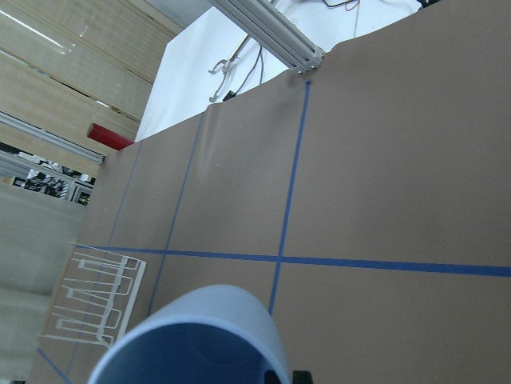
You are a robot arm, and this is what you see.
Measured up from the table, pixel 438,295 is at 0.0 centimeters.
